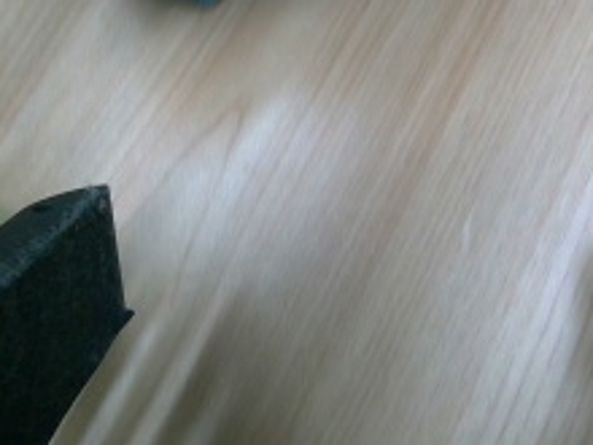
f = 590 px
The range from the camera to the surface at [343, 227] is 5 inches.
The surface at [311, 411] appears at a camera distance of 4 inches.
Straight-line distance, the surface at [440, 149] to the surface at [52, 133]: 3 inches.
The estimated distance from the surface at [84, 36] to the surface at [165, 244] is 2 inches.
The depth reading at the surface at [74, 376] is 3 inches.
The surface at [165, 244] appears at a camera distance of 5 inches.
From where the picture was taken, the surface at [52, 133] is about 5 inches away.
